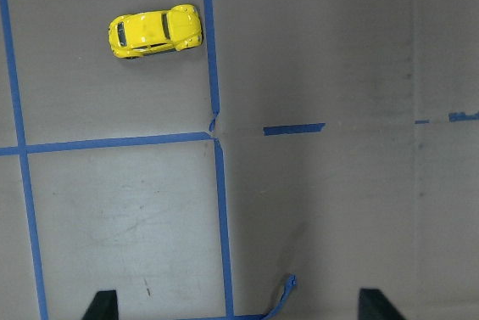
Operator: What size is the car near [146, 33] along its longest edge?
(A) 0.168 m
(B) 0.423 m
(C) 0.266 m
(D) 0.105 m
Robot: (D)
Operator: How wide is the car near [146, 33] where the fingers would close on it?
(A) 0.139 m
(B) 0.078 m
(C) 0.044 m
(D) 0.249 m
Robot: (C)
